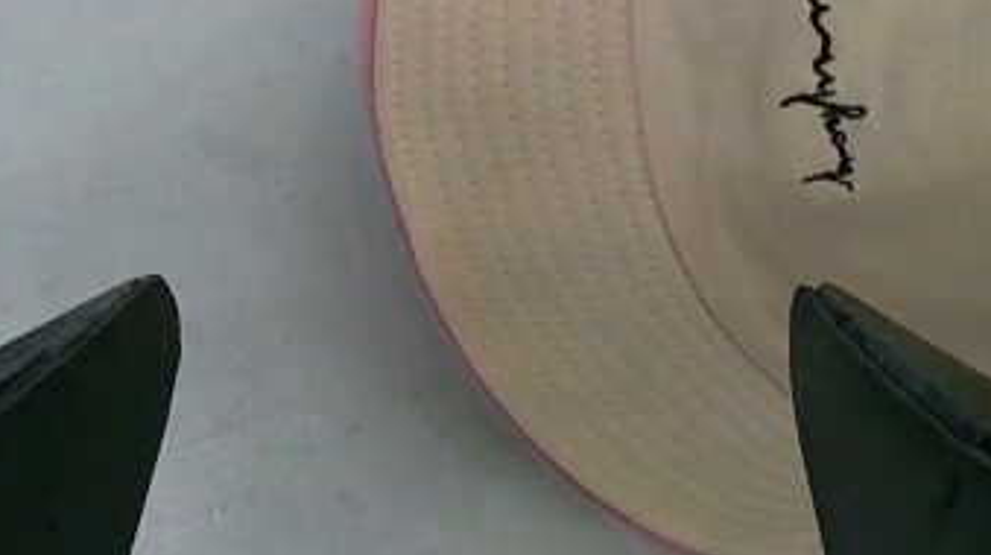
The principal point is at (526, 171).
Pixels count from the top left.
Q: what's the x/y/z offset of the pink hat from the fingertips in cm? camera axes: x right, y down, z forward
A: (-2.9, -4.4, 12.0)
